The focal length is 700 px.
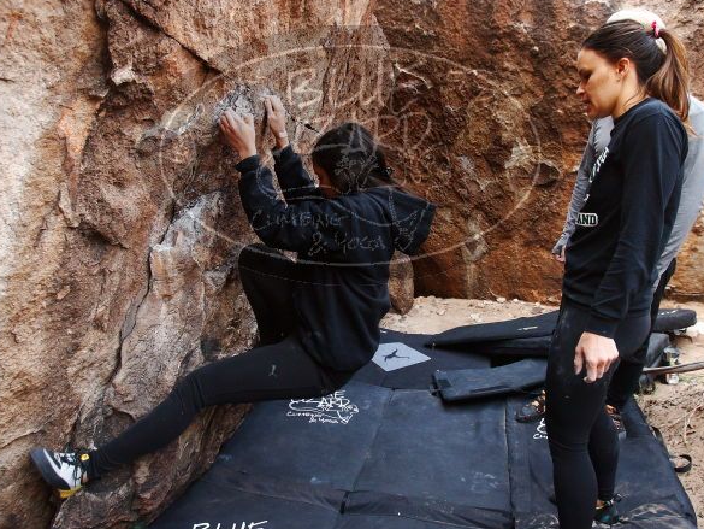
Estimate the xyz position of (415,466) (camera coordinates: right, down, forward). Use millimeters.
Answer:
(251, 795, 2738)

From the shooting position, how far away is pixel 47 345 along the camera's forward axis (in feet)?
6.93

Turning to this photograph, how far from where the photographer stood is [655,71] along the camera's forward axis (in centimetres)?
179

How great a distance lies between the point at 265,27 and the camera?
2.65 meters

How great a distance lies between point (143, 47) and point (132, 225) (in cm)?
56

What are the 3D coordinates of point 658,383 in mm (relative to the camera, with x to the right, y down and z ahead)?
(1544, 600, 3515)

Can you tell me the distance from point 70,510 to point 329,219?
1270 millimetres

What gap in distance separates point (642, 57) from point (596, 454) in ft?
4.00

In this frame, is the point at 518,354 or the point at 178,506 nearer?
the point at 178,506

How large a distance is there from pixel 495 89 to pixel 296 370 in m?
2.70

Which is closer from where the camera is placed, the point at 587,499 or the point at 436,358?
the point at 587,499

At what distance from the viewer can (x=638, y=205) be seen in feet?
5.38

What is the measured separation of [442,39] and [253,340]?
2.31 m

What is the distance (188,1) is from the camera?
2.25 meters

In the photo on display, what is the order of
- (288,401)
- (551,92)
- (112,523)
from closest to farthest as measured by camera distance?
1. (112,523)
2. (288,401)
3. (551,92)

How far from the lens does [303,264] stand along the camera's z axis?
231 cm

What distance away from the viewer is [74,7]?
1.94 metres

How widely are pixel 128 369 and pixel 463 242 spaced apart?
2803 millimetres

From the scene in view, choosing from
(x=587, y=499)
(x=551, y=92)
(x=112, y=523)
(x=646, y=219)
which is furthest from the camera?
(x=551, y=92)

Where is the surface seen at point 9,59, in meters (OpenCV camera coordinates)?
(-0.87, -0.52, 1.80)

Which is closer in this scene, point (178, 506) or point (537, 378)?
point (178, 506)

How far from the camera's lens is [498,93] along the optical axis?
432 centimetres

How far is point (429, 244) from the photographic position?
15.7ft
